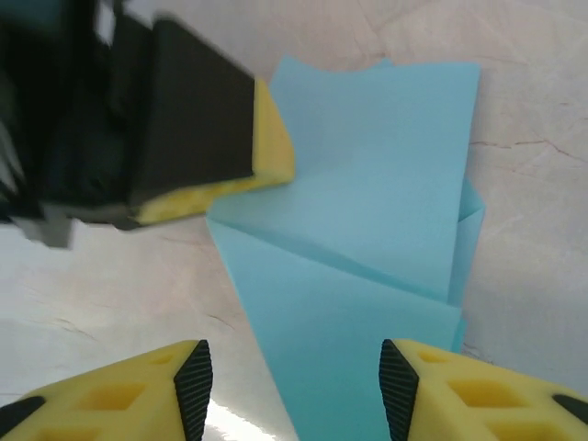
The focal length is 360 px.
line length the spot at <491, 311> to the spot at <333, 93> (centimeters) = 12.0
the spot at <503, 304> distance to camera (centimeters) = 12.8
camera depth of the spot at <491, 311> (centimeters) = 12.9
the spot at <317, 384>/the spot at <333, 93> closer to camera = spot at <317, 384>
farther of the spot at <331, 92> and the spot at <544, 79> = spot at <331, 92>
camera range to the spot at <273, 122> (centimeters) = 12.7
